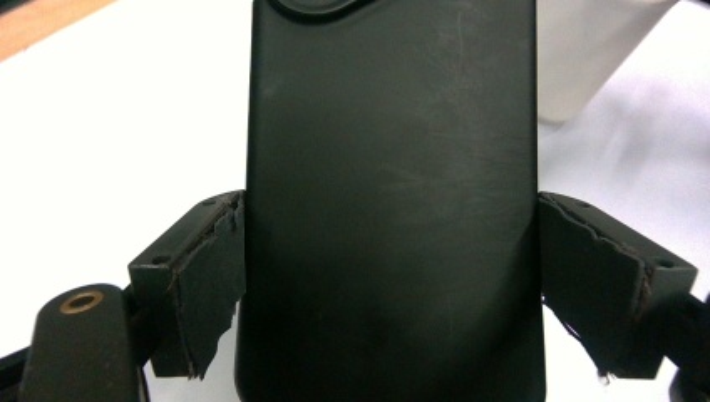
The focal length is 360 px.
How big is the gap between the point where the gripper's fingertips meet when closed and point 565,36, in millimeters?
169

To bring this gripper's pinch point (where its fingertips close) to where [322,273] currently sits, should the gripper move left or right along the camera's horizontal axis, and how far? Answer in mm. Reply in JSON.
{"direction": "left", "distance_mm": 18}

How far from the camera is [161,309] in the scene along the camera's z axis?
63 mm

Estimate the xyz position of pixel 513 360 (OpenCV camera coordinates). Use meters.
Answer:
(0.039, 0.039, 0.088)

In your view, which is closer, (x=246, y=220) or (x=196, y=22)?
(x=246, y=220)

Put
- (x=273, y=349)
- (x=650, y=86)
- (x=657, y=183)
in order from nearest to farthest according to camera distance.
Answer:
(x=273, y=349), (x=657, y=183), (x=650, y=86)

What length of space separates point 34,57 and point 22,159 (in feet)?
0.33

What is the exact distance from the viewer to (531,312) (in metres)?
0.09

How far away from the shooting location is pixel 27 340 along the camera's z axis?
175mm

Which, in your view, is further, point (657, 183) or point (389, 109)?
point (657, 183)

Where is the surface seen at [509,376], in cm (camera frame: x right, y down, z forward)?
(3.8, 4.3, 8.8)

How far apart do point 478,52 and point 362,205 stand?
0.159 feet

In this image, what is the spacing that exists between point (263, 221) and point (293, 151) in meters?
0.02

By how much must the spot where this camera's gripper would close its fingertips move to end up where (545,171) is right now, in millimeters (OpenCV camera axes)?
(114, -27, 122)

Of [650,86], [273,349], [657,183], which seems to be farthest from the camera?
[650,86]

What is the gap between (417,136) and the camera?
91 mm

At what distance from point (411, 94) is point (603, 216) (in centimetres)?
5.2

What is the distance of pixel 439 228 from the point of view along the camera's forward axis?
9.0 centimetres

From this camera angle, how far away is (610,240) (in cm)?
7.2

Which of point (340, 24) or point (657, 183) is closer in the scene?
point (340, 24)

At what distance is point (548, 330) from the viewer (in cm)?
18.6

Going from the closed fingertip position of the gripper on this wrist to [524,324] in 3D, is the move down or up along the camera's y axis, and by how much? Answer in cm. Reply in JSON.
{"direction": "down", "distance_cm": 2.3}

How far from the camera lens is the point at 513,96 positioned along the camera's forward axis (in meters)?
0.09

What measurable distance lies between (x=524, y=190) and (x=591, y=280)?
26 mm

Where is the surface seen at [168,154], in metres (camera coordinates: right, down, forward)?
(-0.120, -0.030, 0.233)

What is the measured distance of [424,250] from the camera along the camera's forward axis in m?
0.09

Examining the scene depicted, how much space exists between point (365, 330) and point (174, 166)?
7.44 inches
